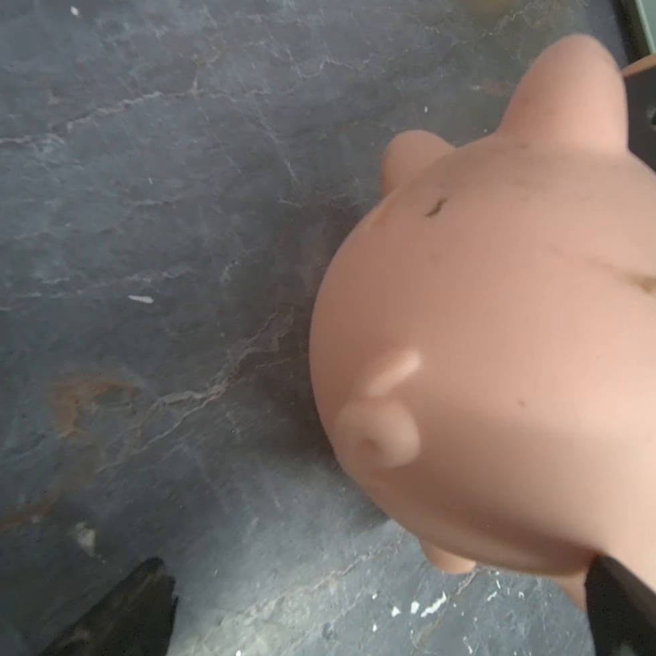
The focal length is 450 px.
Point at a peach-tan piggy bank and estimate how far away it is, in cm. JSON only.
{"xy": [517, 330], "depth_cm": 8.0}
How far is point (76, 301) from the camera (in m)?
0.11
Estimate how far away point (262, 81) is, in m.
0.15
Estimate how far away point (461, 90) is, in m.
0.23
